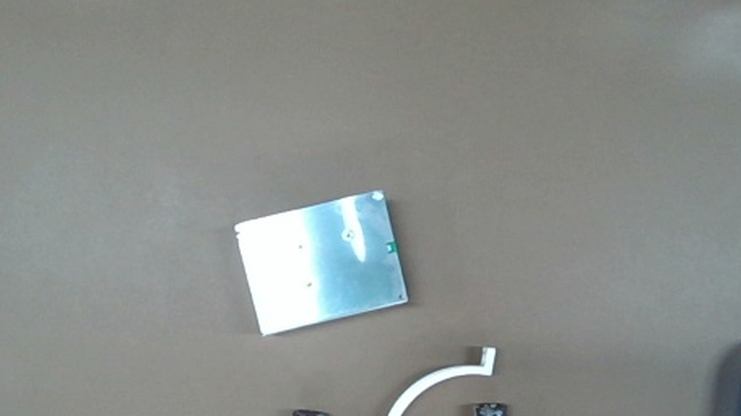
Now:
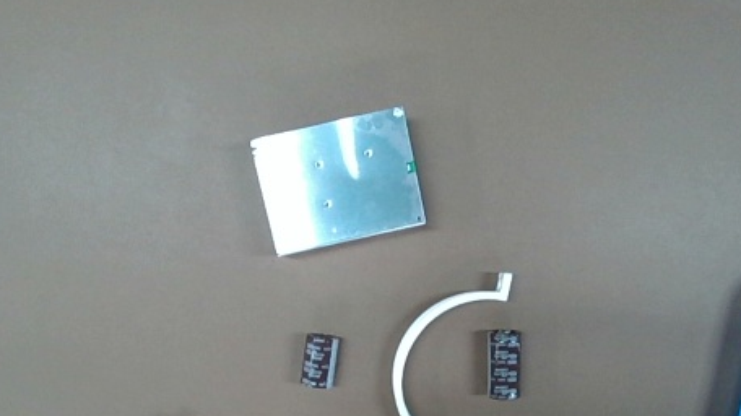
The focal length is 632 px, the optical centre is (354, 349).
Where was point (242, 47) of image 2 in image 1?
[229, 137]
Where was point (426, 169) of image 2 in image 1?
[407, 249]
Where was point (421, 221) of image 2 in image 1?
[403, 299]
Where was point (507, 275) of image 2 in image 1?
[491, 350]
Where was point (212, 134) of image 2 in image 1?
[199, 218]
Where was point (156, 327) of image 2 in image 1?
[145, 405]
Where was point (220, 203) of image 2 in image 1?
[207, 284]
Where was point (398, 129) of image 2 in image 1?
[378, 211]
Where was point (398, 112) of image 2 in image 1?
[378, 196]
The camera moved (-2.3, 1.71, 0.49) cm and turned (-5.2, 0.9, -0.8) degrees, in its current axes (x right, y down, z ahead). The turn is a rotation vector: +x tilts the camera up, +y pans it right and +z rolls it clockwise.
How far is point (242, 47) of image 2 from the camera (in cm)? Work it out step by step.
In image 1: (229, 137)
Lens distortion: small
With the camera's turn undone = (229, 137) rotated by (5.2, -0.9, 0.8) degrees = (217, 68)
Parallax in x = 217 − 242 = -25 px
Pixels from centre = 217 − 354 = -137 px
Depth = (focal length × move right − pixels from centre × move ahead) / parallax = (632 × (-2.3) − (-137) × 0.49) / (-25) = (-1453.6 − (-67.13)) / (-25) = -1386.47 / (-25) = 55.5 cm
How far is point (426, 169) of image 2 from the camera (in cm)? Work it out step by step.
In image 1: (407, 249)
Lens distortion: small
With the camera's turn undone = (407, 249) rotated by (5.2, -0.9, 0.8) degrees = (400, 190)
Parallax in x = 400 − 426 = -26 px
Pixels from centre = 400 − 354 = 46 px
Depth = (focal length × move right − pixels from centre × move ahead) / parallax = (632 × (-2.3) − 46 × 0.49) / (-26) = (-1453.6 − 22.54) / (-26) = -1476.14 / (-26) = 56.8 cm
